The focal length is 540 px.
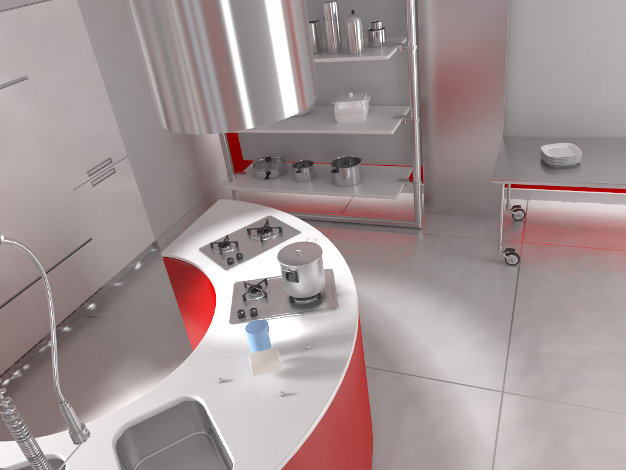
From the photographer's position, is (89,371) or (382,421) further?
(89,371)

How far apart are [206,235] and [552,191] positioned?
2.97 meters

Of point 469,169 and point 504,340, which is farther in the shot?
point 469,169

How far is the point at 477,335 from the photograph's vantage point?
3.23m

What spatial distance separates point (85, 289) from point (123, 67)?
5.54 ft

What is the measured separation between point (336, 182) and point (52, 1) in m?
2.29

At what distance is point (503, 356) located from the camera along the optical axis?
306 cm

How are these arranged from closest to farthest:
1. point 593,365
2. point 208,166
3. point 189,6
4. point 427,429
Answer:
1. point 189,6
2. point 427,429
3. point 593,365
4. point 208,166

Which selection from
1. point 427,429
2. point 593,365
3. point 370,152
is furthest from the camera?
point 370,152

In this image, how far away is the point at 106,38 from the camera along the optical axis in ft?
12.9

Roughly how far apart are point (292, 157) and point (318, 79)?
2.54ft

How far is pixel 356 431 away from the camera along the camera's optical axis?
6.93 ft

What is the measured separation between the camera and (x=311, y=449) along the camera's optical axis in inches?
68.7

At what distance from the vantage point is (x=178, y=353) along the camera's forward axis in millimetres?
3450

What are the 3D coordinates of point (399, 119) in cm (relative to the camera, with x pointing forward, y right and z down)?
(393, 63, -83)

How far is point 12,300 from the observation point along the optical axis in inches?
133

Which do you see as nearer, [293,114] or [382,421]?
[293,114]

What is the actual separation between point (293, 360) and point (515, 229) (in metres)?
2.77

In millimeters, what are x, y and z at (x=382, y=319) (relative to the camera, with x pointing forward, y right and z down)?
(3473, 445, 539)

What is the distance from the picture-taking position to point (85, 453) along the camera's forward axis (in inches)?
68.8

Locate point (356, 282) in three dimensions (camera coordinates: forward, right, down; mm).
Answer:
(3852, 311, 337)

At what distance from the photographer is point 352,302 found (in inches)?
88.1

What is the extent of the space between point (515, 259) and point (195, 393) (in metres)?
2.61
